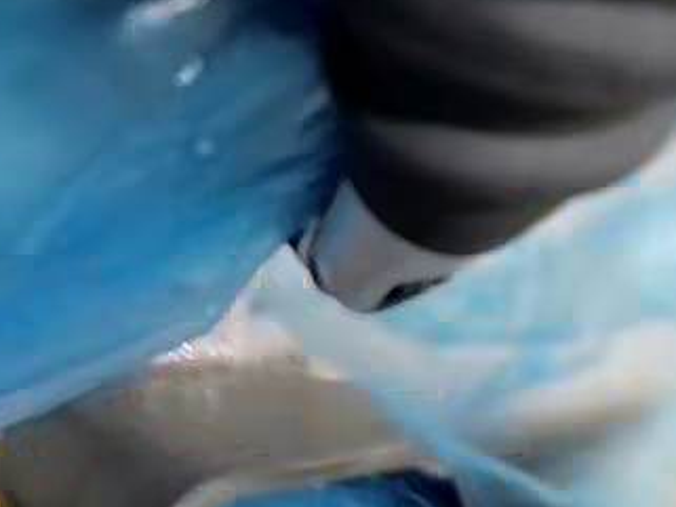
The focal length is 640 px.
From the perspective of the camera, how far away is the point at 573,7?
5.4 centimetres

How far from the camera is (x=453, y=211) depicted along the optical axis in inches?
3.02

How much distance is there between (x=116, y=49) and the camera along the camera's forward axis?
0.063 m

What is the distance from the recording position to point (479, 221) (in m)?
0.078

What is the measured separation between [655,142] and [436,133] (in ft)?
0.074

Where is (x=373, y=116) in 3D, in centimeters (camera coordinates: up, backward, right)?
(1.5, -6.9, 0.4)

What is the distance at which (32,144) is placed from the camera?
6.9cm

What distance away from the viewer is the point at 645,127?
68 millimetres

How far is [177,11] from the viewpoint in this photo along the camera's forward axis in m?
0.062

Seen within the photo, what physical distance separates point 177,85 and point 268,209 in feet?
0.106

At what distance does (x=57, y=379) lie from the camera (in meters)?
0.089

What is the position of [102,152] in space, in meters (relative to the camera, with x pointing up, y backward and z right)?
(0.011, -0.069, -0.026)

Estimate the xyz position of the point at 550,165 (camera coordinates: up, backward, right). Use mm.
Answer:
(9, -68, 21)

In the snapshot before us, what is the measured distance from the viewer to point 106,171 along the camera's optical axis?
70 millimetres
